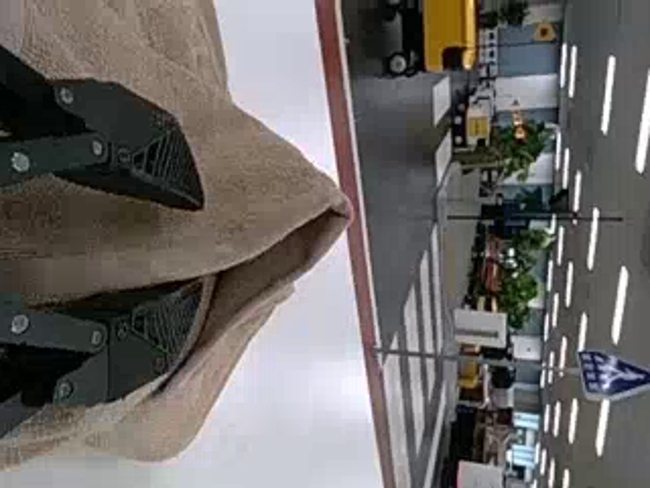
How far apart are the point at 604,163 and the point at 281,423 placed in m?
9.119

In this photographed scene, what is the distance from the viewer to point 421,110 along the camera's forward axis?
5504 mm

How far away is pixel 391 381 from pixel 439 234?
331.1 cm

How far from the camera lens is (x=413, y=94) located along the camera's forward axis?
503.5cm

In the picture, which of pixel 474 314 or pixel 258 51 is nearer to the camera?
pixel 258 51

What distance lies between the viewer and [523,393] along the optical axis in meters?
12.034

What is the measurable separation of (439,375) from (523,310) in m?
4.811

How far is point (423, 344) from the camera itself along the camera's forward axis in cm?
583.8

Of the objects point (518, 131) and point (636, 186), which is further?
point (518, 131)

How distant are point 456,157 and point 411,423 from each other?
17.702 ft

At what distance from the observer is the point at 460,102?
31.458ft

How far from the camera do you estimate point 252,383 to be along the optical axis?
40.1 centimetres

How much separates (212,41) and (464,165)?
355.73 inches

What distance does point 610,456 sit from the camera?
6683 mm

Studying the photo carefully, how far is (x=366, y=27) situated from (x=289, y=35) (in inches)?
129.04

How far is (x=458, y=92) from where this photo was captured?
9286 millimetres

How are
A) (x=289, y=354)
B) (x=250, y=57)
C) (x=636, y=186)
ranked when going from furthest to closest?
(x=636, y=186) → (x=289, y=354) → (x=250, y=57)

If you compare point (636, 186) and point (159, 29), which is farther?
point (636, 186)

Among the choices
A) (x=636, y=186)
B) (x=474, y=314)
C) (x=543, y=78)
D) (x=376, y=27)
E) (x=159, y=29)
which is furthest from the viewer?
(x=543, y=78)

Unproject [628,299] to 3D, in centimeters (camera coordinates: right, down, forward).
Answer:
(442.6, 81.5, 609.2)

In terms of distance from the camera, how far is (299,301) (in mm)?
485

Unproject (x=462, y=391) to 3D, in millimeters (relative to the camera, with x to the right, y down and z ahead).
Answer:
(2864, 3071, 8991)

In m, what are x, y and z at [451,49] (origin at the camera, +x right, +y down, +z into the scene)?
(1.071, -1.636, 3.622)
